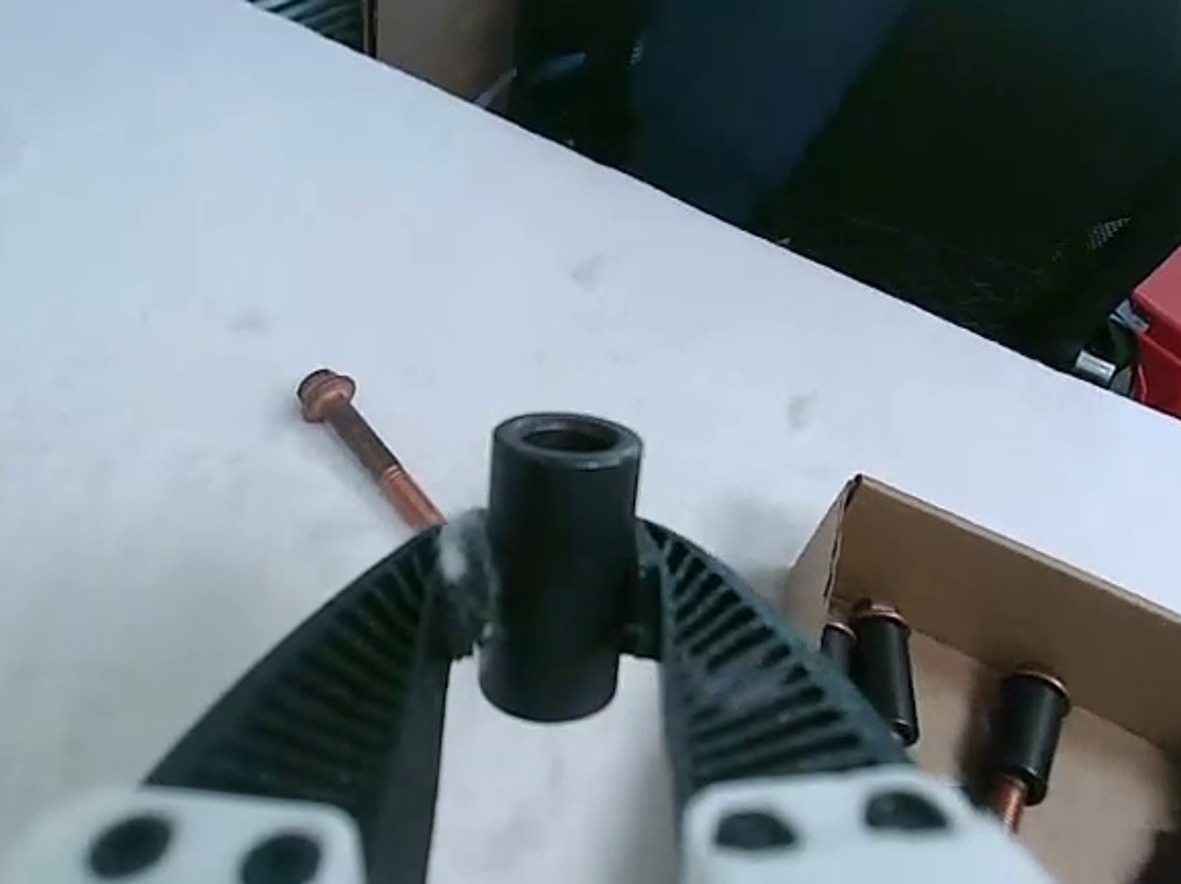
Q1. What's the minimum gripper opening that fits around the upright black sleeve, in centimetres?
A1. Around 2.0 cm

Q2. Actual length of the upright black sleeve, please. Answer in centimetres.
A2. Around 4.2 cm

